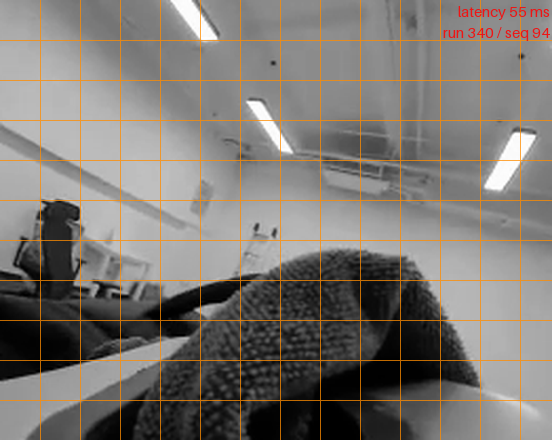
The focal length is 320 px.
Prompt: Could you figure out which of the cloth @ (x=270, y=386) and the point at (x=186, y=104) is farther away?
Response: point at (x=186, y=104)

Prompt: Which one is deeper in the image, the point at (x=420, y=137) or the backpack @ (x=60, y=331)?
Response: point at (x=420, y=137)

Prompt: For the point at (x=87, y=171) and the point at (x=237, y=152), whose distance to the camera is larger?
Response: point at (x=237, y=152)

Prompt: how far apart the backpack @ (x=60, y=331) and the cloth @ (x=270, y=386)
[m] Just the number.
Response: 0.12

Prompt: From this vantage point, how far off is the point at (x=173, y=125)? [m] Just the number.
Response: 4.23

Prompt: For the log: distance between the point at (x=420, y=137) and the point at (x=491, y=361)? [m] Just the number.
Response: 3.02

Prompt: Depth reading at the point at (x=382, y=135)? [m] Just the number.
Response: 4.13

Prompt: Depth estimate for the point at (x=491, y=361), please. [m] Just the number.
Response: 3.71

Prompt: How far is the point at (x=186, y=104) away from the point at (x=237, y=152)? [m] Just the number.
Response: 1.59

